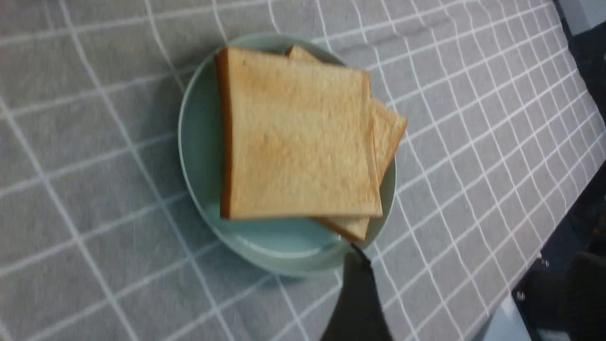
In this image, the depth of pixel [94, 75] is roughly 236 millimeters.
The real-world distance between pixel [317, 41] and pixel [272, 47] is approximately 56 millimeters.
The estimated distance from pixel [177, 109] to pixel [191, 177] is 44 millimeters.
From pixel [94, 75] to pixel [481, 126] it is 407 millimeters.
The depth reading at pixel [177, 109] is 263 millimeters.
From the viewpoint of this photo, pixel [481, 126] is 491 millimeters away.
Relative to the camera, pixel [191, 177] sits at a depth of 258 millimeters.
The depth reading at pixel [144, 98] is 251 millimeters.
